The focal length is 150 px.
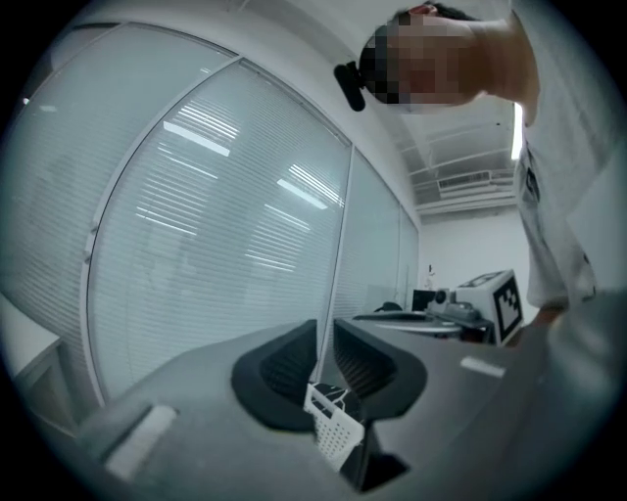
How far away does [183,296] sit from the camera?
0.42m

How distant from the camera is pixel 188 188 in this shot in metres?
0.43

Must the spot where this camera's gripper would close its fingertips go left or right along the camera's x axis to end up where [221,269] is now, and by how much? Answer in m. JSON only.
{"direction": "left", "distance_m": 0.377}

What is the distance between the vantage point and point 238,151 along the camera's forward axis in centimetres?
56.0

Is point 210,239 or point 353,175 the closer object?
point 210,239

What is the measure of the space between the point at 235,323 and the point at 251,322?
69mm

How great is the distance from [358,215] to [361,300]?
2.189 ft

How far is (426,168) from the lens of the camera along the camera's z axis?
181.5 cm

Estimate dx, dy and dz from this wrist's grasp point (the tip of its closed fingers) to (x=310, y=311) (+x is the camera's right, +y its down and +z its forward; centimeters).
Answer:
(-4.1, 30.0, 68.2)

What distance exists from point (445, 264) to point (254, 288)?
2.94 m

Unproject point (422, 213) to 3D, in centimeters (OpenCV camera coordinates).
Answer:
(203.0, -67.3, 241.7)

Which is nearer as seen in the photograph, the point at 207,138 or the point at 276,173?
the point at 207,138

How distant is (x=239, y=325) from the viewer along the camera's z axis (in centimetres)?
54.6

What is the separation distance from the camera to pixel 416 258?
222.8cm

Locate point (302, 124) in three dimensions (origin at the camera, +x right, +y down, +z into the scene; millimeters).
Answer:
(-92, -832, 811)

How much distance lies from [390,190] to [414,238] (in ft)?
3.62

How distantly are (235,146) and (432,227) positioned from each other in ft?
10.57

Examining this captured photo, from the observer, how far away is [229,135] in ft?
1.73

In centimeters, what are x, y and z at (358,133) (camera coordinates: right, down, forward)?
(41.6, -114.7, 121.3)

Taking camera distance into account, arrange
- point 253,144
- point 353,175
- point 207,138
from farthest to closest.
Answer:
point 353,175, point 253,144, point 207,138

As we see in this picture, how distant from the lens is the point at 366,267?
115.0cm

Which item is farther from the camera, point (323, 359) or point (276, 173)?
point (323, 359)

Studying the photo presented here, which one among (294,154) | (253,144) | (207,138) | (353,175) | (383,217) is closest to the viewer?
(207,138)

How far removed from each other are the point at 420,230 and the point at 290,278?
2.85m

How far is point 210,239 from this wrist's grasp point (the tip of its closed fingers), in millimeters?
571

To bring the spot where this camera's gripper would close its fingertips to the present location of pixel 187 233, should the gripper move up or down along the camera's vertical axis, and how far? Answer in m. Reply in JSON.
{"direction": "up", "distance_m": 0.111}

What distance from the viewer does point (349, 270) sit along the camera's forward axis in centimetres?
100.3
